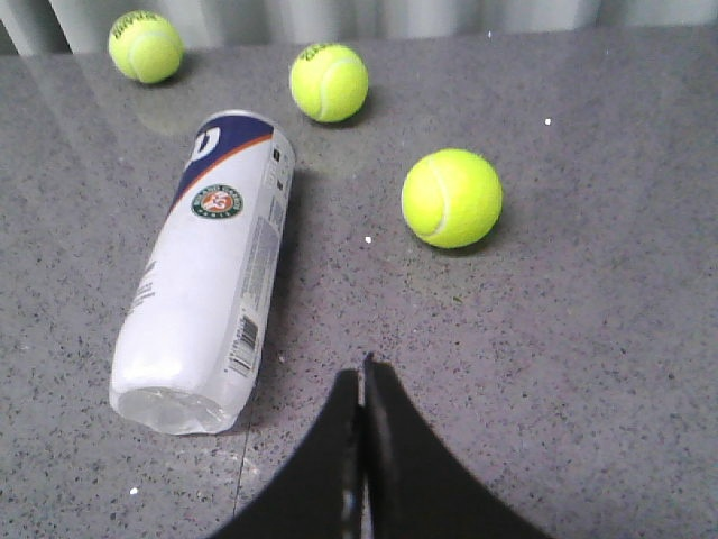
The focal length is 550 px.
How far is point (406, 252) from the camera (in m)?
0.39
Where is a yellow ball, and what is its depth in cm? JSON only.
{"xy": [146, 47], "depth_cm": 52.7}
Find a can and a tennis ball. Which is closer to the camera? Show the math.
Can: at (187, 347), depth: about 26.9 cm
Tennis ball: at (452, 188), depth: about 35.0 cm
Depths: 26.9 < 35.0
Closer: can
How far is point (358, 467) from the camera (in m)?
0.08
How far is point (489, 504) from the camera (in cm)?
6.7
